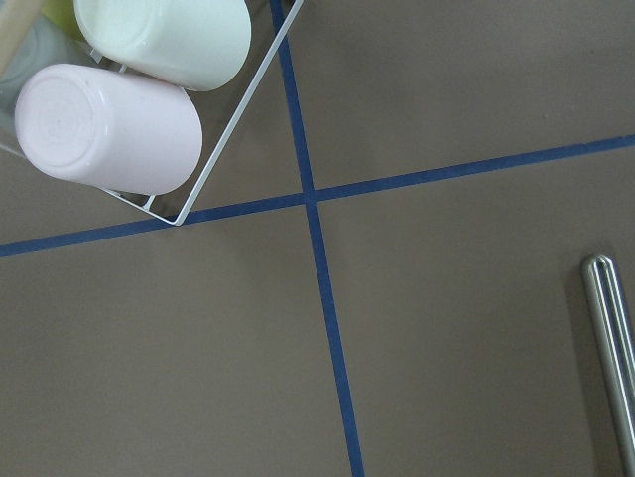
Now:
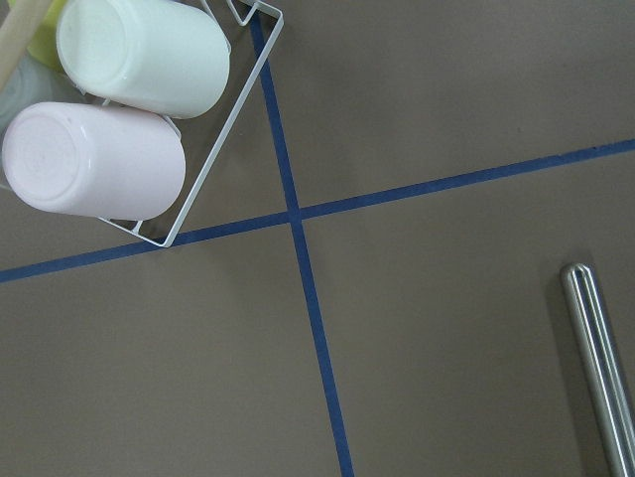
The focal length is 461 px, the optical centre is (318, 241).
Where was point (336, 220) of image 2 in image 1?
[353, 203]
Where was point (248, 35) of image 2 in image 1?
[267, 9]
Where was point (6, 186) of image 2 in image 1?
[18, 152]
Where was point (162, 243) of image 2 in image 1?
[173, 221]
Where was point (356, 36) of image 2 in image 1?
[379, 14]
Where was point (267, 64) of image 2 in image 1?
[286, 40]
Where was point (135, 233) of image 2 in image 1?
[146, 209]
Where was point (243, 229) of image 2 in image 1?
[257, 209]
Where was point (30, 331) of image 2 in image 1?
[36, 307]
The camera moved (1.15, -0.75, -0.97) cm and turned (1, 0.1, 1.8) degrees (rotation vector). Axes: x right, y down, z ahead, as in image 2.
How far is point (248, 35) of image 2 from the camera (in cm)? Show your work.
In image 1: (267, 9)
Lens distortion: small
Without the rotation = (267, 9) rotated by (-1, -0.1, -1.8) degrees = (260, 21)
Disparity in y = 21 - 35 = -14 px
Pixels from centre = 21 - 241 = -220 px
Depth = (focal length * move down - pixels from centre * move ahead) / disparity = (461 * (-0.75) - (-220) * (-0.97)) / (-14) = (-345.75 - 213.4) / (-14) = -559.15 / (-14) = 39.9 cm
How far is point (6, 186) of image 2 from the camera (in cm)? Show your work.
In image 1: (18, 152)
Lens distortion: small
Without the rotation = (18, 152) rotated by (-1, -0.1, -1.8) degrees = (15, 170)
Disparity in y = 170 - 186 = -16 px
Pixels from centre = 170 - 241 = -71 px
Depth = (focal length * move down - pixels from centre * move ahead) / disparity = (461 * (-0.75) - (-71) * (-0.97)) / (-16) = (-345.75 - 68.87) / (-16) = -414.62 / (-16) = 25.9 cm
